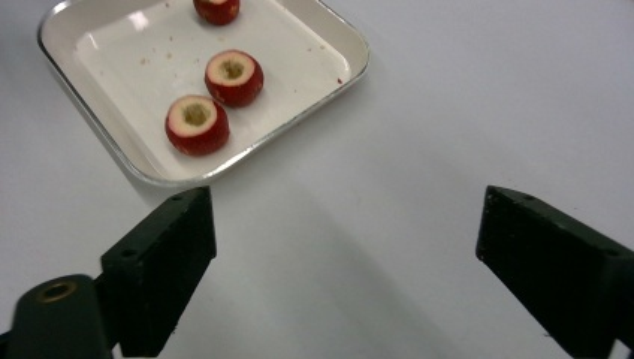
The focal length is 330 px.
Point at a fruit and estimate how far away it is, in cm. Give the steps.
Location: (234, 75)
Edges: (213, 57), (253, 97)
Size in pixels = √((253 − 213)² + (97 − 57)²) = 57 px
Real size ≈ 3.0 cm
Depth = focal length × real size / size in pixels = 330 × 3.0 / 57 = 17.4 cm
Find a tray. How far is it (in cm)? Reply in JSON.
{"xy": [129, 48], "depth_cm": 20.0}
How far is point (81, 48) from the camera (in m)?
0.198
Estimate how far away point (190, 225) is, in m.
0.082
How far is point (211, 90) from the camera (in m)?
0.174
